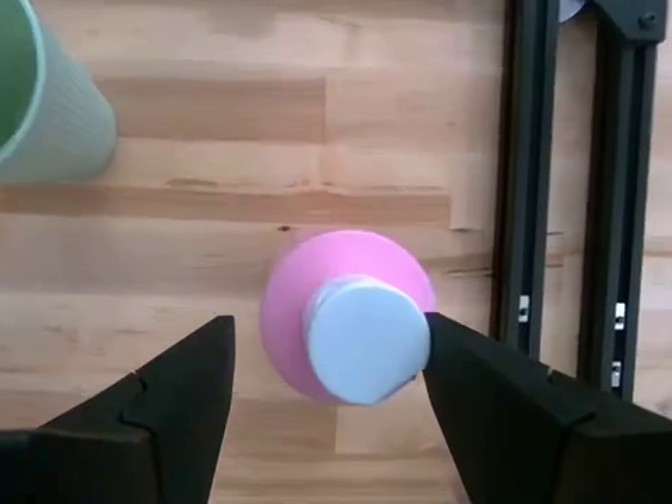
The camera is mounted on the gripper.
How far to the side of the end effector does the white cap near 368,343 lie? 0.005 metres right
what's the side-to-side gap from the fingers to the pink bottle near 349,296 0.001 metres right
